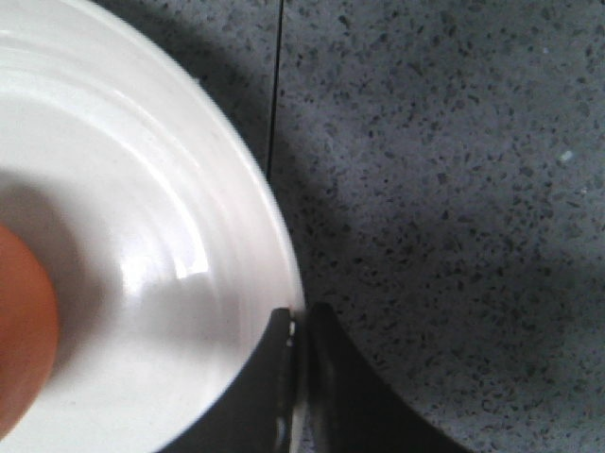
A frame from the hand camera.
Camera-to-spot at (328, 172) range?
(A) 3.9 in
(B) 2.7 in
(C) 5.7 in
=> C
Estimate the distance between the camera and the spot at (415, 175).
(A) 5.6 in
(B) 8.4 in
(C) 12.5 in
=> A
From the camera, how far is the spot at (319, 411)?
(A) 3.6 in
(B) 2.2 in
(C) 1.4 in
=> A
